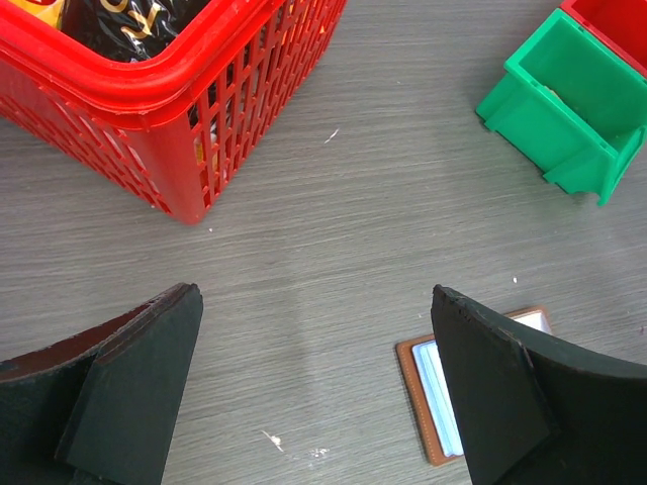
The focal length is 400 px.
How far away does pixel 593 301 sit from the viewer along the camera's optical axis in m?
0.412

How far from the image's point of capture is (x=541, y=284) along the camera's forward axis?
406mm

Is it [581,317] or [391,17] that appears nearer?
[581,317]

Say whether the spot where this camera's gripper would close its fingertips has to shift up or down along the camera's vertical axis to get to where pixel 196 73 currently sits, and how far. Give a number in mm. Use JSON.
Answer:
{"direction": "up", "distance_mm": 77}

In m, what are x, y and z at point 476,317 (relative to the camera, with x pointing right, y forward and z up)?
(0.041, 0.107, -0.020)

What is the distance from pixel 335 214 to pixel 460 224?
0.133m

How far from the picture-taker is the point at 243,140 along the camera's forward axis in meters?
0.313

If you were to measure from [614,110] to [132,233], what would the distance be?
1.740 feet

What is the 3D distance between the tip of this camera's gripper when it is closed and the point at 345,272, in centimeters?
22.2

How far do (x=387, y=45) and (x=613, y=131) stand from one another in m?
0.287

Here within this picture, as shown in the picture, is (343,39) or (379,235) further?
(343,39)

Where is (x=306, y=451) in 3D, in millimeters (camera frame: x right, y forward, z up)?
(-14, 319, -167)

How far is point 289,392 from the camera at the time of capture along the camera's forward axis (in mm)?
330

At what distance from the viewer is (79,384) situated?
2.89 inches

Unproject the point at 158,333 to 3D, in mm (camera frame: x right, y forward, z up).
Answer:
(-46, 108, -24)

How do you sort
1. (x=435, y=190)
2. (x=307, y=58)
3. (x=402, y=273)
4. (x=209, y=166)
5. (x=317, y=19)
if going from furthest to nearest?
(x=435, y=190) > (x=402, y=273) > (x=307, y=58) > (x=317, y=19) > (x=209, y=166)

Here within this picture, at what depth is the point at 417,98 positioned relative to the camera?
447 millimetres

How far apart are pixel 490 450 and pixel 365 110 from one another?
38.4 centimetres

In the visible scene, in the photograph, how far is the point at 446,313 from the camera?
13.1 centimetres

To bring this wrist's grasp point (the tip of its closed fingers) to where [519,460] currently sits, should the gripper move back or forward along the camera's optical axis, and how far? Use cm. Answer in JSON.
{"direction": "back", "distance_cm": 6.5}

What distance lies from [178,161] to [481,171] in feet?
1.109

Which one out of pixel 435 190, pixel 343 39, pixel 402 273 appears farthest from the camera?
pixel 343 39

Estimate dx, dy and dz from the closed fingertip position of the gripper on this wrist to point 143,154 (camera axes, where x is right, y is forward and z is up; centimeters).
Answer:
(-8.8, 4.9, 6.4)

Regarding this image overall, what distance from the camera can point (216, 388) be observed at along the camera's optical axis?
1.050 ft

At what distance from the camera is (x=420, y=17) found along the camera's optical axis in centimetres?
48.6

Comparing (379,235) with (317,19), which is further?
(379,235)

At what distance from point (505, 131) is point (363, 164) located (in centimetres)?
17.4
